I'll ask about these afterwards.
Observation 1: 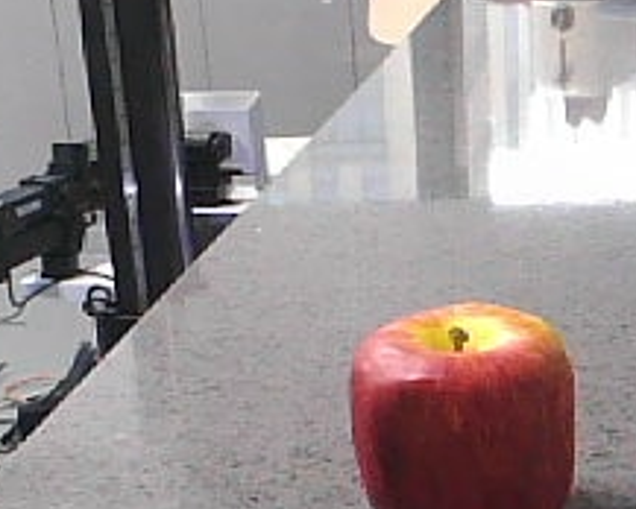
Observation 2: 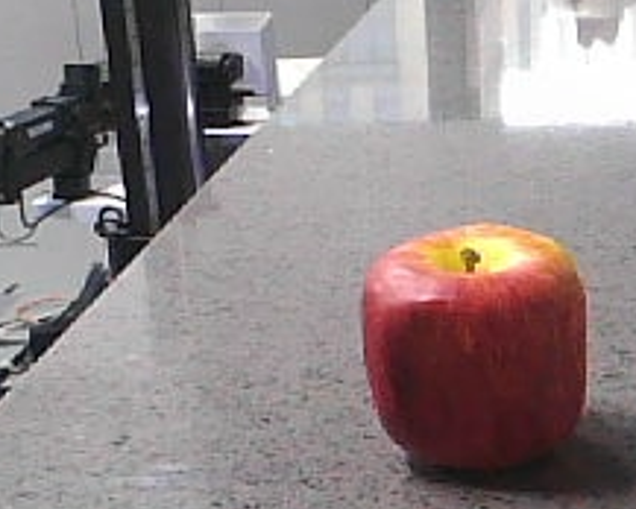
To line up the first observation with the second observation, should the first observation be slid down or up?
up

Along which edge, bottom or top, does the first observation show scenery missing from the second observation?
top

